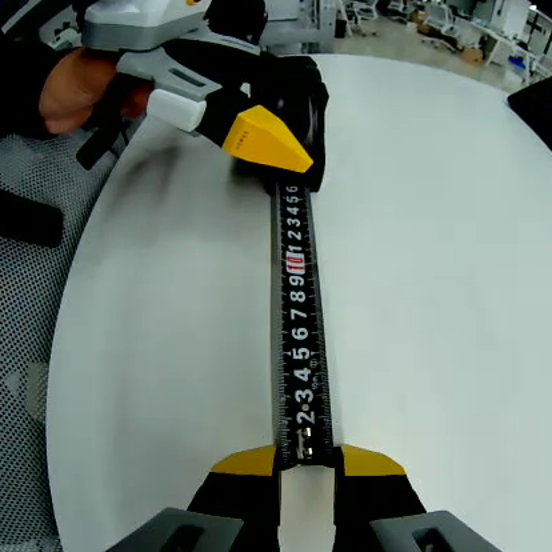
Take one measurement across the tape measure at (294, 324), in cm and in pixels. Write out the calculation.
Physical size ~ 2.1 cm
Edge pixels: (275, 325), (322, 324)
Size in pixels = sqrt((322 - 275)**2 + (325 - 324)**2) = 47 px
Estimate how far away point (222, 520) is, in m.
0.053
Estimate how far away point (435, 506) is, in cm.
11.4
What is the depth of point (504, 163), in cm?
21.5
